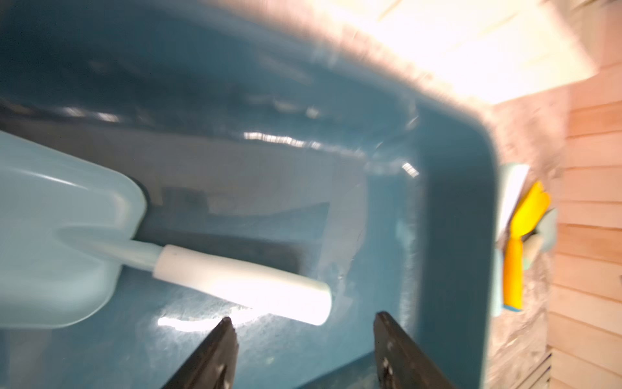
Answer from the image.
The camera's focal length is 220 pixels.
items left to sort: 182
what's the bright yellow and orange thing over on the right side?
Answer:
it looks like a small hand tool with a yellow head and an orange handle.
Is the shovel @ x=242, y=279 in front of point x=557, y=71, as seen from the camera? Answer yes or no.
Answer:
yes
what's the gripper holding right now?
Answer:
it isn't holding anything.
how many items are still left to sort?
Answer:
182 items
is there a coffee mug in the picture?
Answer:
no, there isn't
How far apart are the shovel @ x=242, y=279 and point x=365, y=245 in real space, point to point in cm? Just the number.
Answer:
11.6
